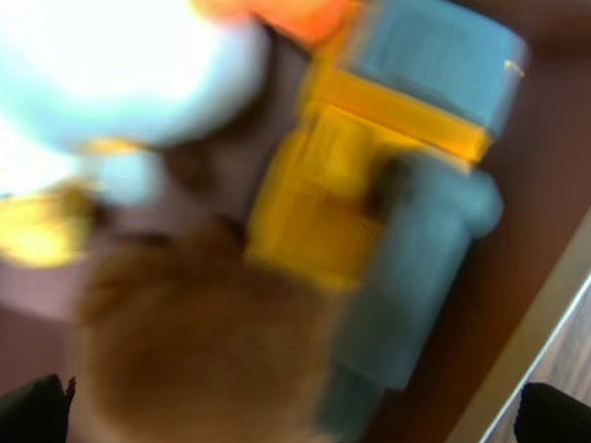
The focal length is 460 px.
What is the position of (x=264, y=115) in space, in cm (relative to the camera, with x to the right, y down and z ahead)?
(-1.2, -4.2, 18.7)

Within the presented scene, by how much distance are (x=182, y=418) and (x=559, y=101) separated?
0.513 ft

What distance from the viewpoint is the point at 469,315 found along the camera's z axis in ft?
0.506

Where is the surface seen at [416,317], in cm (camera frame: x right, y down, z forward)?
(3.3, 2.6, 12.5)

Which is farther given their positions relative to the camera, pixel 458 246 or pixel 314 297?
pixel 314 297

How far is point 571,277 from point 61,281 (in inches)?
8.34

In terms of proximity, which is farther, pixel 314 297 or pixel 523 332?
pixel 314 297

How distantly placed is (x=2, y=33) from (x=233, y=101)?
0.060 m

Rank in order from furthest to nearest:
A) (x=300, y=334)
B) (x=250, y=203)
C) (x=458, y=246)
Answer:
(x=250, y=203)
(x=300, y=334)
(x=458, y=246)

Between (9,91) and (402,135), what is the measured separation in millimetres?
105

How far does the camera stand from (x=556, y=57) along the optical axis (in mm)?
152

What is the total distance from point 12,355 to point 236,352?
11.3cm

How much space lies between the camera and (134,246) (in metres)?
0.166

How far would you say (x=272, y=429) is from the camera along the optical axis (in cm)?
14.3

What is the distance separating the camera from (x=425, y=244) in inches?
4.73

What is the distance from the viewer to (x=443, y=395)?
152 mm

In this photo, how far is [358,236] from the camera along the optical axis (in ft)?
0.443

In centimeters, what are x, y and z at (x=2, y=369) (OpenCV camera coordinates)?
(-11.8, 6.0, 18.2)

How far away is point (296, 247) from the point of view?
0.138 metres

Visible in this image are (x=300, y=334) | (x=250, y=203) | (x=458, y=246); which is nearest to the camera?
(x=458, y=246)

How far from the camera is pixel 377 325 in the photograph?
128mm

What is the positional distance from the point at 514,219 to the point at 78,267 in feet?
0.620

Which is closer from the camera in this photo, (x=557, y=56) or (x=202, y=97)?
(x=202, y=97)
